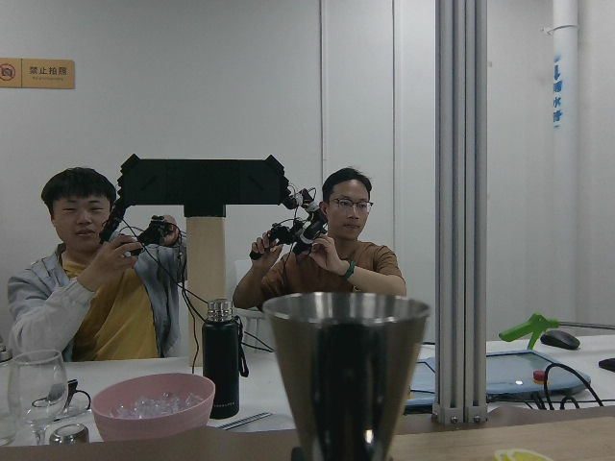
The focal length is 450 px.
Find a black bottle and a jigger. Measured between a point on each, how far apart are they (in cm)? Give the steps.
Black bottle: at (221, 328), depth ~ 86.5 cm
Jigger: at (347, 346), depth ~ 13.7 cm
Difference across the image ~ 23.5 cm
Depth difference = 86.5 - 13.7 = 72.8 cm
Straight-line distance = sqrt(difference across the image**2 + depth difference**2) = sqrt(23.5**2 + 72.8**2) = 76.5 cm
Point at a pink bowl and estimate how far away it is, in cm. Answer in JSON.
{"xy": [113, 427], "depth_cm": 65.0}
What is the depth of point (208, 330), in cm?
87.3
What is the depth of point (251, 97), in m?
2.49
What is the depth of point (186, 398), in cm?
81.2
